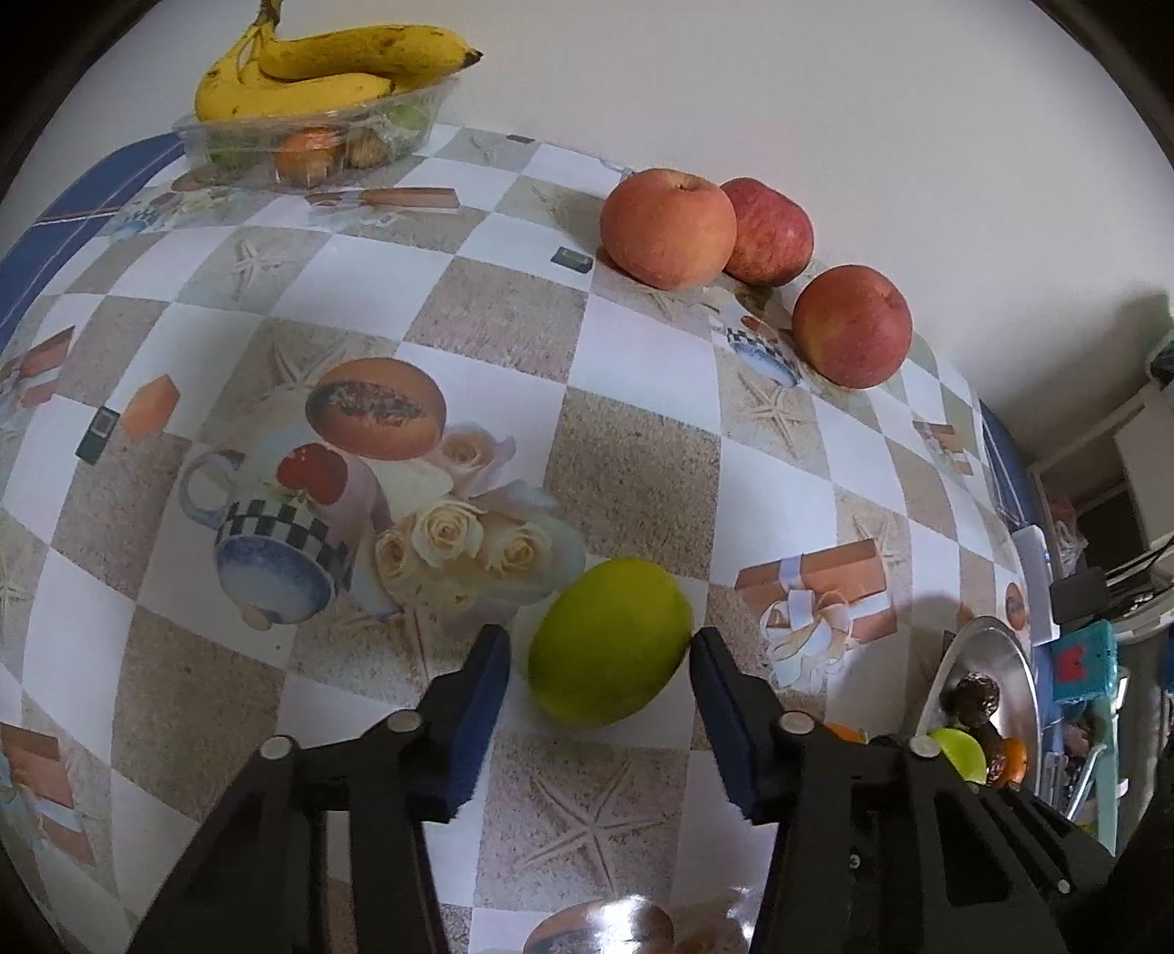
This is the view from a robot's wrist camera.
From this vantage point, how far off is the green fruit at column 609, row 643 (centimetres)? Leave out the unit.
10.7
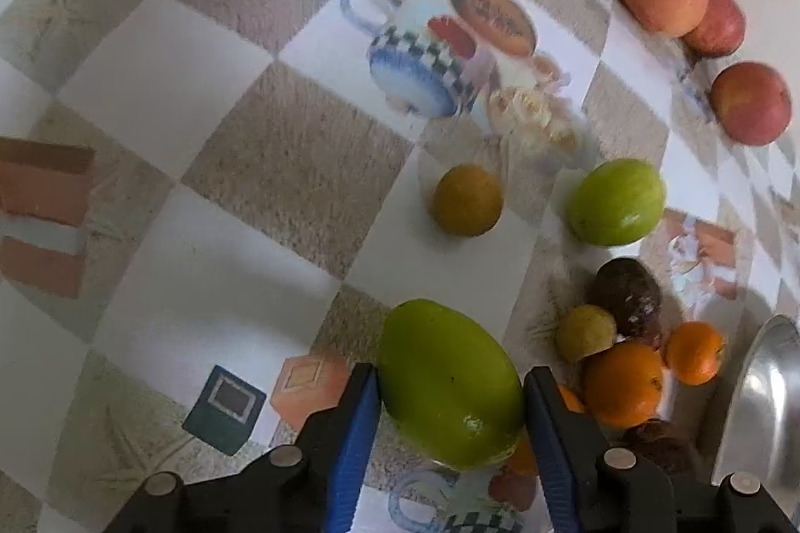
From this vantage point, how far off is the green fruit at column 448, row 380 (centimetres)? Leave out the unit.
10.6
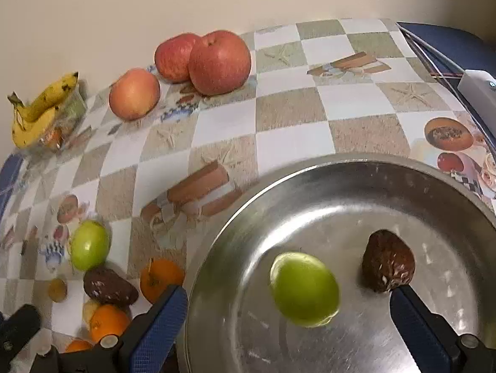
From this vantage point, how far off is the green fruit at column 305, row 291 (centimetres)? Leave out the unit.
14.2
